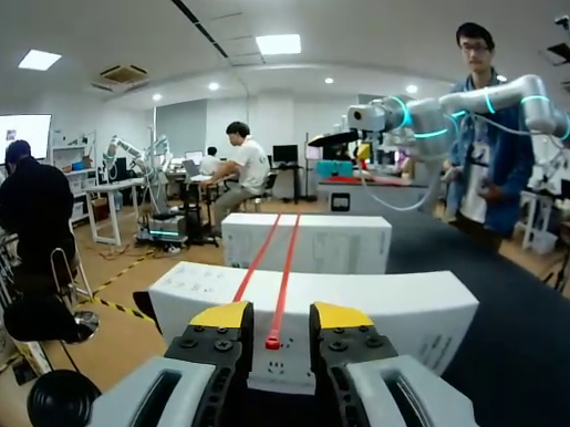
The spot at 457,303 and the spot at 427,85: distance (m)? Digits only.
Answer: 5.00
Is it the case that the spot at 457,303 is closer to the camera than the spot at 427,85?
Answer: Yep
Along the camera's viewing axis, how much farther is the spot at 261,136 than the spot at 124,72 (m)? Digits only.
Answer: 2.39
Has the spot at 164,284 got more than 0.36 m of space between it and the camera?
Answer: Nope
Checking: how far is the spot at 124,72 from the spot at 261,136 (m)? Digits only.
Answer: 3.24
Estimate depth: the spot at 249,96. (in m) Digits only.
Answer: 4.89
Distance of the spot at 267,103 relative to the spot at 249,96 (m)? Digits only.
Answer: 0.49
